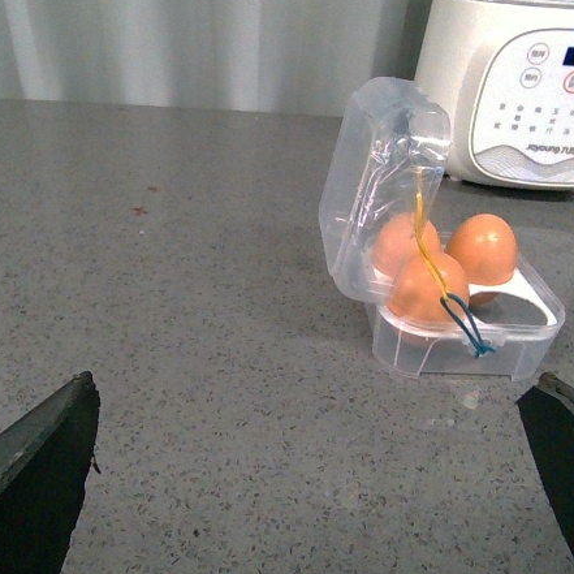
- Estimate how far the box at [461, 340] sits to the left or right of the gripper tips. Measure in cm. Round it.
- It comes to 9 cm to the right.
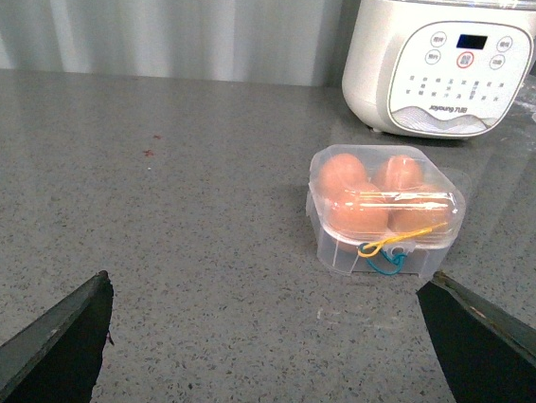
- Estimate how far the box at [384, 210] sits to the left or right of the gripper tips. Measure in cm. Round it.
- It comes to 10 cm to the right.
